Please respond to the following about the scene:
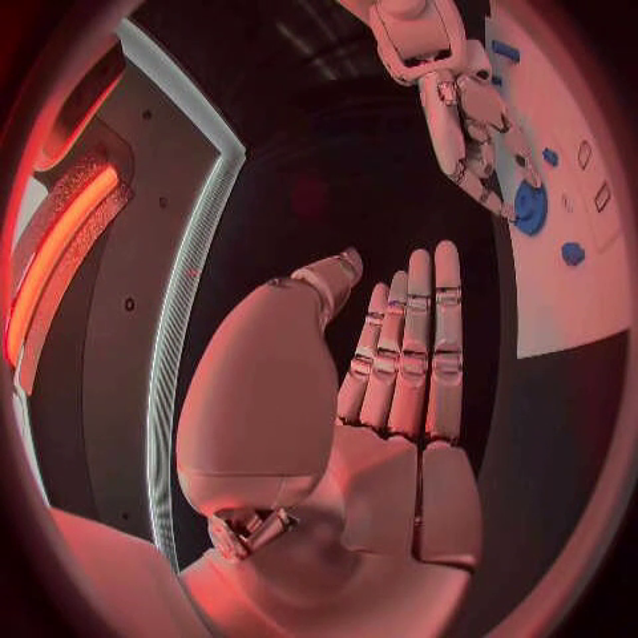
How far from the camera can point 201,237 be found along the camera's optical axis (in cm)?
124.4

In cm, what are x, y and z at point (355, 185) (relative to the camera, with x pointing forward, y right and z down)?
(73.9, 15.1, -49.4)

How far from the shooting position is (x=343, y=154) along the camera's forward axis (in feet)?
2.705

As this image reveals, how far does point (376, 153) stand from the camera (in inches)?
28.70

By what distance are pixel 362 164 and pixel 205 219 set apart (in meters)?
1.332

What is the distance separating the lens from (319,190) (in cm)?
83.2

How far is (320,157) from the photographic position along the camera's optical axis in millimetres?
902

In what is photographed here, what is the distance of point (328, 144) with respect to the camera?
906 millimetres

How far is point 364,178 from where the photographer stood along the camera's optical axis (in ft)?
2.378

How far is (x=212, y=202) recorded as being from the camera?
1.342m

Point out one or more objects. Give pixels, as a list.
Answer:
- gear [532, 208]

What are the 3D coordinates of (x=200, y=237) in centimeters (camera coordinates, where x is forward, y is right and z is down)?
(124.3, -102.3, -54.8)
